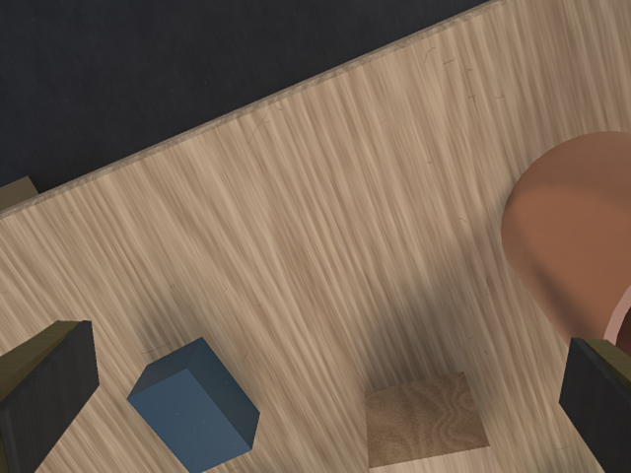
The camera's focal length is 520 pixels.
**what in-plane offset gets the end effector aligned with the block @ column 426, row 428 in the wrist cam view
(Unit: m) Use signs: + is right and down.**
(0.039, 0.071)

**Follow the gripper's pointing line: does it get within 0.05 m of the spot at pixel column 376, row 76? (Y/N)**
N

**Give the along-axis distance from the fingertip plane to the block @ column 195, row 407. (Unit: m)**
0.076

